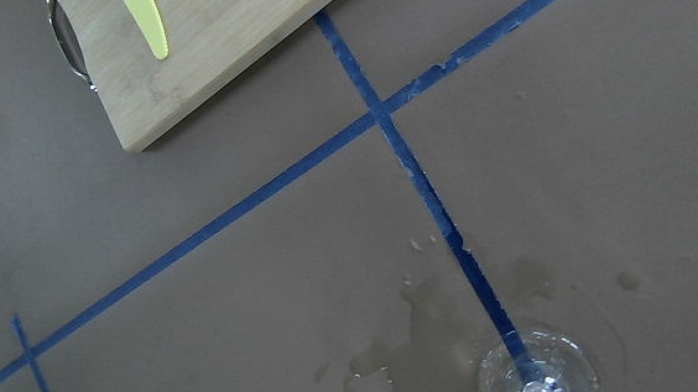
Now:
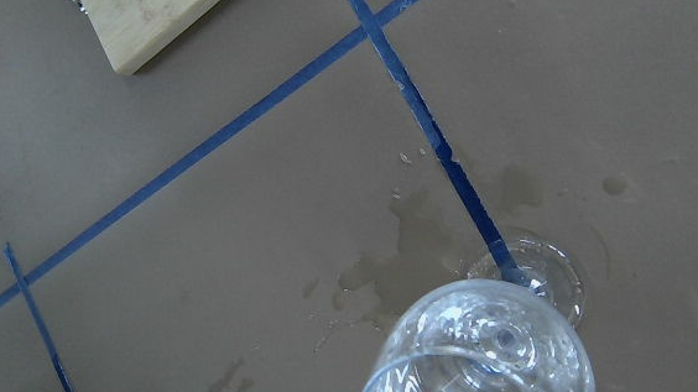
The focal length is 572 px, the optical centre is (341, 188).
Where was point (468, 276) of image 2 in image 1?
[483, 367]
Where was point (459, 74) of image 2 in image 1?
[469, 164]
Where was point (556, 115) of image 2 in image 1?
[567, 208]
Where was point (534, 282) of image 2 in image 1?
[548, 379]
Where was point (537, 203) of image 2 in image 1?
[551, 295]
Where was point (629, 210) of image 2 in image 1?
[644, 306]
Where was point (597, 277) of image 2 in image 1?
[613, 373]
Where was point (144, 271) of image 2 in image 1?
[152, 348]
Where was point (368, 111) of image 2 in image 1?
[377, 197]
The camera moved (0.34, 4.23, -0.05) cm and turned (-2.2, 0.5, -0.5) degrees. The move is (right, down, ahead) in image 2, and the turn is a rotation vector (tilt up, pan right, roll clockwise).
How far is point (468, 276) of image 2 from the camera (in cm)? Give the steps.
In image 1: (483, 367)
Lens distortion: small
Without the rotation = (483, 367) rotated by (2.2, -0.5, 0.5) degrees = (475, 344)
Shift in y = 344 - 276 = 68 px
Pixels from centre = 344 - 188 = 156 px
Depth = (focal length * move down - pixels from centre * move ahead) / shift = (572 * 4.23 - 156 * (-0.05)) / 68 = (2419.56 - (-7.8)) / 68 = 2427.36 / 68 = 35.7 cm
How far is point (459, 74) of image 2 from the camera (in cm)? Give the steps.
In image 1: (469, 164)
Lens distortion: small
Without the rotation = (469, 164) rotated by (2.2, -0.5, 0.5) degrees = (464, 143)
Shift in y = 143 - 74 = 69 px
Pixels from centre = 143 - 188 = -45 px
Depth = (focal length * move down - pixels from centre * move ahead) / shift = (572 * 4.23 - (-45) * (-0.05)) / 69 = (2419.56 - 2.25) / 69 = 2417.31 / 69 = 35.0 cm
